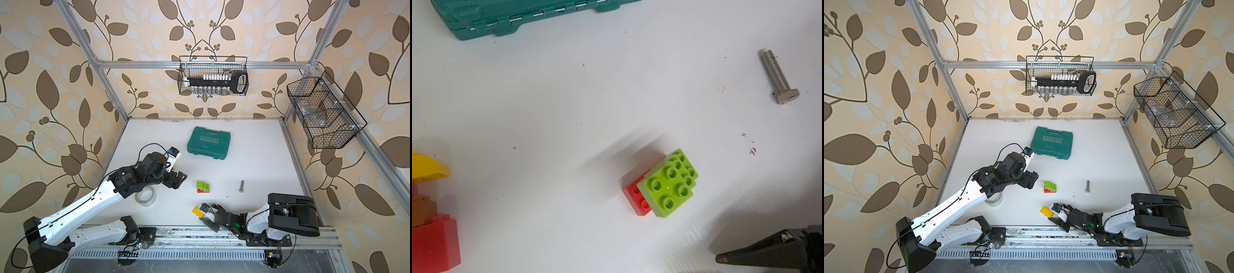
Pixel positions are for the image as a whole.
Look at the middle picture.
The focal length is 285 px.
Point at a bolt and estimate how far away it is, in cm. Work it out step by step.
Location: (775, 75)
Opposite edges: (763, 49), (789, 100)
Size in pixels = sqrt((789 - 763)^2 + (100 - 49)^2) = 57 px
Actual size: about 6.8 cm
Depth = focal length * actual size / size in pixels = 285 * 6.8 / 57 = 34.0 cm
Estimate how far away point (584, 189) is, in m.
0.294
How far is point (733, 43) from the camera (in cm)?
36.1
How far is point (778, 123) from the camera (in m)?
0.342
